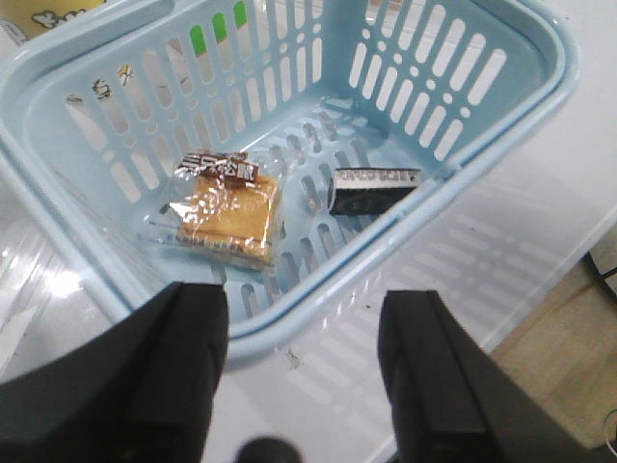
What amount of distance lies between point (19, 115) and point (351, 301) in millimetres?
272

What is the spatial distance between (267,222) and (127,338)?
11.48 inches

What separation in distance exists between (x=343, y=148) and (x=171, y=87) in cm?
18.0

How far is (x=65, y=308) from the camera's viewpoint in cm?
38.8

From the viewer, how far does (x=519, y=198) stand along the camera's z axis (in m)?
0.454

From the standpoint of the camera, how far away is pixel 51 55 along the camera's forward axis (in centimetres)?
27.2

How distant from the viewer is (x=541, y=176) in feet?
1.530

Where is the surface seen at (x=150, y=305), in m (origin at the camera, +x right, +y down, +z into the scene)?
(-0.033, 0.020, 0.100)

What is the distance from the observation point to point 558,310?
1178 millimetres

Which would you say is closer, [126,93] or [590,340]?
[126,93]

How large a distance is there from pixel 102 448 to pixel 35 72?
26.2 cm

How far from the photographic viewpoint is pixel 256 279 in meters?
0.398

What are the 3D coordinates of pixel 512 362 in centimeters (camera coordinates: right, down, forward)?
(47.6, 35.6, 111.7)

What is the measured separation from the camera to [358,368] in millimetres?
377

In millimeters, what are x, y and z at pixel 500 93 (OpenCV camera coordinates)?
(135, -83, 336)

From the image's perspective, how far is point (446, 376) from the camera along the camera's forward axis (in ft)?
0.272

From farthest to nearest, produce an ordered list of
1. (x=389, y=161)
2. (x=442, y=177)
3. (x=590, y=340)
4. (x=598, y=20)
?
(x=590, y=340) → (x=598, y=20) → (x=389, y=161) → (x=442, y=177)

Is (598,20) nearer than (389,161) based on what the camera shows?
No

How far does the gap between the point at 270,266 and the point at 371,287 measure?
0.091 meters

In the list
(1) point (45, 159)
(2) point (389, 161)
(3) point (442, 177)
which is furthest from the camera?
(2) point (389, 161)

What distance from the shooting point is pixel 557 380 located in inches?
43.35

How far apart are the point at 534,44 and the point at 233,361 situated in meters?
0.261
